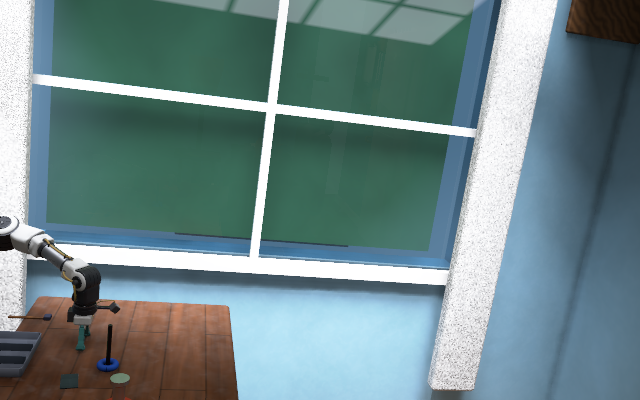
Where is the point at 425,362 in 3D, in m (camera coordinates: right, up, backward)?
(0.533, -0.821, -2.980)

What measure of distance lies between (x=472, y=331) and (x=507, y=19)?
1426 mm

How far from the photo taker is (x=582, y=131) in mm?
2833

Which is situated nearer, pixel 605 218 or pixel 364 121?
pixel 364 121

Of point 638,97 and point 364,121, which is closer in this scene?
point 364,121

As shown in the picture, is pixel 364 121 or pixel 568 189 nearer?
pixel 364 121

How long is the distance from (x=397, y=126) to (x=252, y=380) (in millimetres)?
1378

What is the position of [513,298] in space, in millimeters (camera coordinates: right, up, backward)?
(980, -499, -2987)

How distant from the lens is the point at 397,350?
2932mm

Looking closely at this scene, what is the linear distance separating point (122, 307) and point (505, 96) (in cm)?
177.3

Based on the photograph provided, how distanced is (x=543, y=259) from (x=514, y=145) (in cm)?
69.3

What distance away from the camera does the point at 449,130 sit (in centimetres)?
263.1

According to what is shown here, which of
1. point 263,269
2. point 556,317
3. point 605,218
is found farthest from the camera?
point 556,317

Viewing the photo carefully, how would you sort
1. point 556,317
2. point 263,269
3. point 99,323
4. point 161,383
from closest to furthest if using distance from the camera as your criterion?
point 161,383
point 99,323
point 263,269
point 556,317

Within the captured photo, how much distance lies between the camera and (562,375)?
3.09 meters

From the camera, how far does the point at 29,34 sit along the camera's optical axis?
2158 millimetres

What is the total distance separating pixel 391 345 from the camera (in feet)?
9.58

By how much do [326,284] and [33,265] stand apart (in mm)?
1279

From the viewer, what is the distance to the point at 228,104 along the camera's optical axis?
2422mm

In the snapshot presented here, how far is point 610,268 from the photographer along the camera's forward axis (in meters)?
2.81

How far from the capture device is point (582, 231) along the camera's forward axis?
296.8 centimetres

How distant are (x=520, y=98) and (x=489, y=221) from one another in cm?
56.2

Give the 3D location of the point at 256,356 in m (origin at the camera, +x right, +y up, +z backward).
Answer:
(-0.301, -0.741, -2.794)
